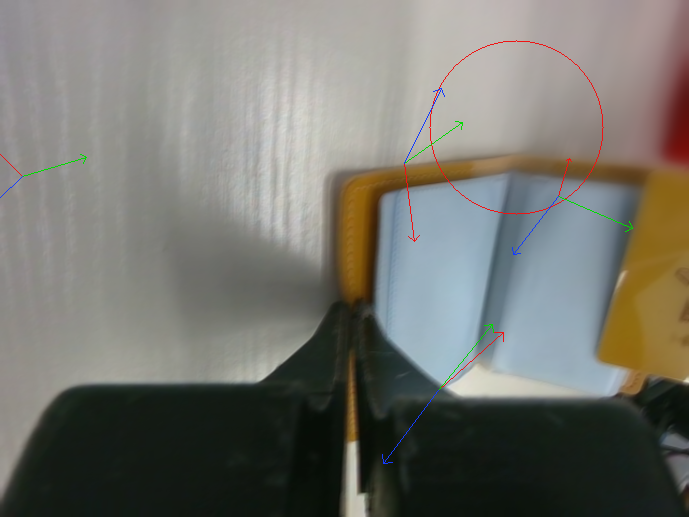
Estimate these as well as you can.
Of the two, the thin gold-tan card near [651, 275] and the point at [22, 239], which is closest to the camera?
The point at [22, 239], it seems.
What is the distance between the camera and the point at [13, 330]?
Around 9.9 centimetres.
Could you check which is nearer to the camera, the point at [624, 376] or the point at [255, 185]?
Looks like the point at [255, 185].
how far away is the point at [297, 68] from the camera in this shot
Maybe 11.2 centimetres.
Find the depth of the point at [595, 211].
Around 16.1 centimetres.
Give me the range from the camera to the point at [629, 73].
Depth: 19.3 centimetres.
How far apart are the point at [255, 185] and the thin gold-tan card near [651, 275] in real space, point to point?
About 14.8 centimetres, straight-line.
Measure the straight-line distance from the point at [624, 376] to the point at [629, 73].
13.8 centimetres
